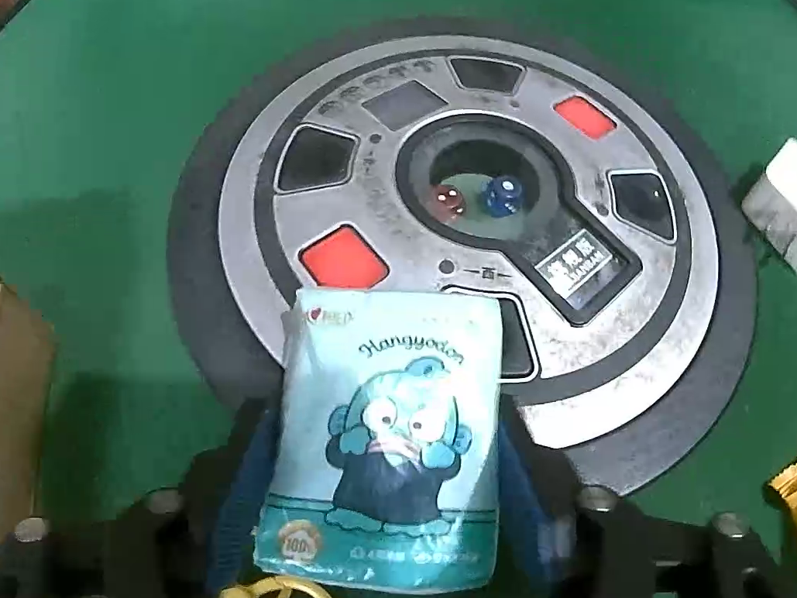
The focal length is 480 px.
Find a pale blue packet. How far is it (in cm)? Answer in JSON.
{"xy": [382, 494], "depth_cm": 10.4}
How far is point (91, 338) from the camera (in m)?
0.14
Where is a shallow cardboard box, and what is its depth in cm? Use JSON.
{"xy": [3, 386], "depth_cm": 10.7}
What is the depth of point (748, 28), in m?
0.25
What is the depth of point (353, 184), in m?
0.17
